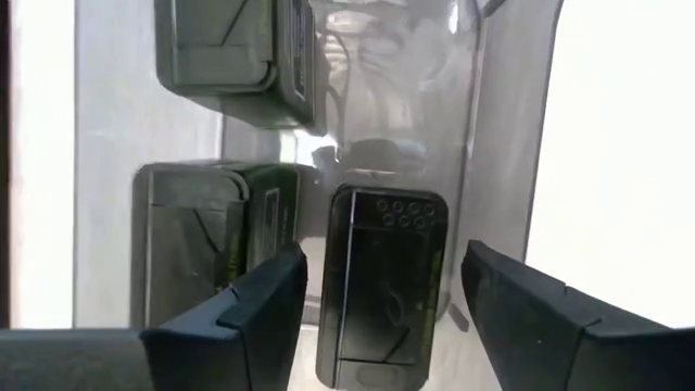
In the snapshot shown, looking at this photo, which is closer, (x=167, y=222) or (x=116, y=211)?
(x=167, y=222)

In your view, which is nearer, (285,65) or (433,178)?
(285,65)

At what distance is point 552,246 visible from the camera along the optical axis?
170 mm

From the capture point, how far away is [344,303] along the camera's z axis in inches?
3.30

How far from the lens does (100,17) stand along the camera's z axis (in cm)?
16.0

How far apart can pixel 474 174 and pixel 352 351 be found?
0.364 feet

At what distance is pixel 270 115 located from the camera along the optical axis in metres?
0.11

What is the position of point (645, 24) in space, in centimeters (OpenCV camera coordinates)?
(13.6, -8.0, 16.0)

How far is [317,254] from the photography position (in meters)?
0.17

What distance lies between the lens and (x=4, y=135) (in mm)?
163

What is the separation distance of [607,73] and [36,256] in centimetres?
28.7

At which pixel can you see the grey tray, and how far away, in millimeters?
(502,163), 166 millimeters

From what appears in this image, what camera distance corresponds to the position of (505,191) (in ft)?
0.55

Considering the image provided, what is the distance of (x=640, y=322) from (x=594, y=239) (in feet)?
0.42

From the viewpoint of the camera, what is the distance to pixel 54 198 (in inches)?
6.60

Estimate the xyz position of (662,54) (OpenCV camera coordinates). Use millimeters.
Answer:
(145, -67, 161)

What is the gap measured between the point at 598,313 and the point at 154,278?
92 millimetres
